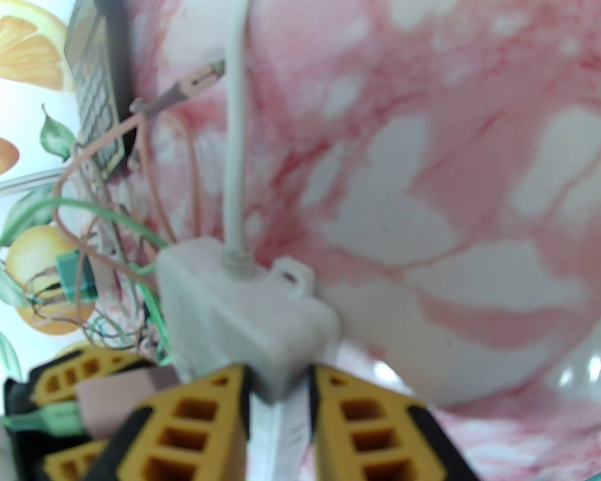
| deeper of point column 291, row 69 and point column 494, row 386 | Point column 291, row 69. |
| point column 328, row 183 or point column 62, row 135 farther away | Point column 62, row 135. |
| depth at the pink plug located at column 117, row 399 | 0.088 meters. |
